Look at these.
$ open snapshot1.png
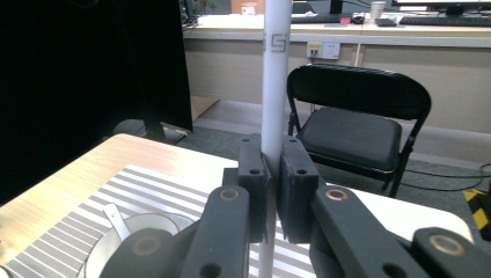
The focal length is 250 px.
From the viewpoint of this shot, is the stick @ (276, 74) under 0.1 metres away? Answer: Yes
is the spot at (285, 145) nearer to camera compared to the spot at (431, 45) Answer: Yes
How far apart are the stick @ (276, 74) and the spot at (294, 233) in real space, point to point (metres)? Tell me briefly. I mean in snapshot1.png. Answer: 0.051 metres or so.
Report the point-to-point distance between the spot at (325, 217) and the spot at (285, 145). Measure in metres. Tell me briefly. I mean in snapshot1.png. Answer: Just about 0.036 metres.
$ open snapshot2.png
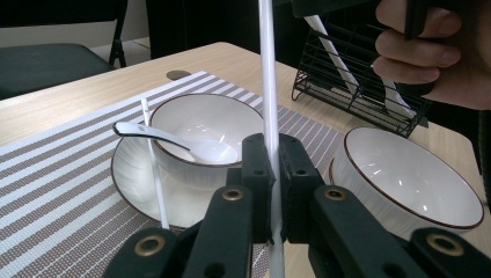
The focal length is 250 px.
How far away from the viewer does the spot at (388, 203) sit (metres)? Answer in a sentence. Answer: That's 0.176 metres.
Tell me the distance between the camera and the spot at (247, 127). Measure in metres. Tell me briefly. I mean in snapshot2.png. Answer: About 0.278 metres.
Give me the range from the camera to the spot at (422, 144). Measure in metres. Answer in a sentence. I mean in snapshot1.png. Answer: The depth is 1.539 metres.
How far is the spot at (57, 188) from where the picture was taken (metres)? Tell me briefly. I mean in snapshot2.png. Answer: 0.244 metres.
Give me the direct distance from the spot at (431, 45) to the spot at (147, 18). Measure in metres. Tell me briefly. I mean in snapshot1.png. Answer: About 1.415 metres, straight-line.
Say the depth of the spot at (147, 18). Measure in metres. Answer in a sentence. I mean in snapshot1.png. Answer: I'd estimate 1.333 metres.
